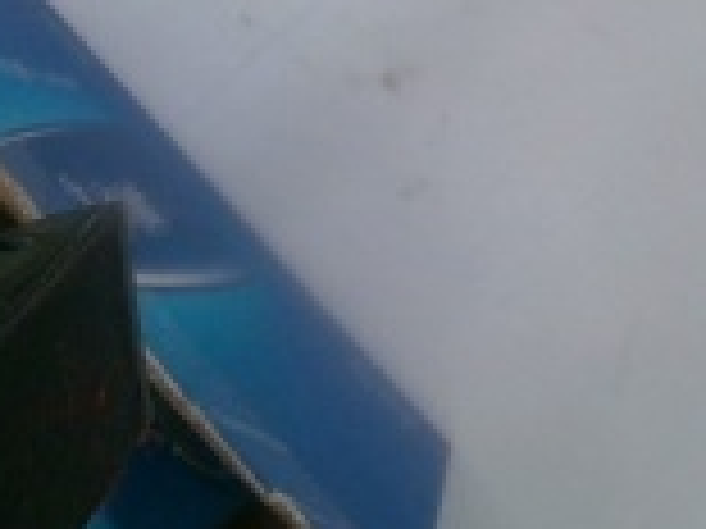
Input: Find the distance between point <393, 216> and the camera. Use centimeters. Tell me briefly.
Output: About 39.9 cm from the camera.
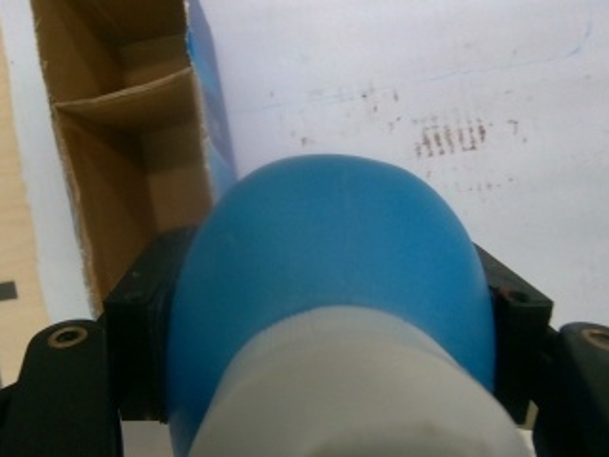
Input: Find the distance between point <191, 113> and the camera. Use centimeters. Tell me briefly.
Output: About 35.5 cm from the camera.
